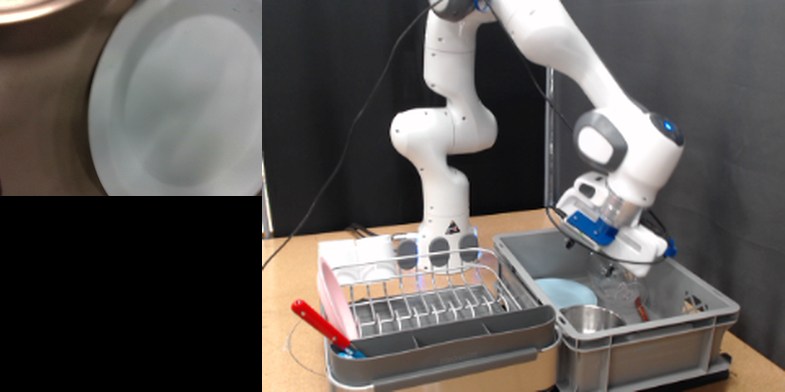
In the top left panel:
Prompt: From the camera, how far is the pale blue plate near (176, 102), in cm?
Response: 15.7 cm

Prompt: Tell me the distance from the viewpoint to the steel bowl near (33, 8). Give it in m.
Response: 0.108 m

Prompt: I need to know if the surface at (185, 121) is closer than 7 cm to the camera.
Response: No

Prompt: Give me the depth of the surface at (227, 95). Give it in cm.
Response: 17.3 cm

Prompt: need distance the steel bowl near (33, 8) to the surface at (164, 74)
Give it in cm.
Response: 7.7 cm

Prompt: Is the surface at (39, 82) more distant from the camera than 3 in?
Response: Yes

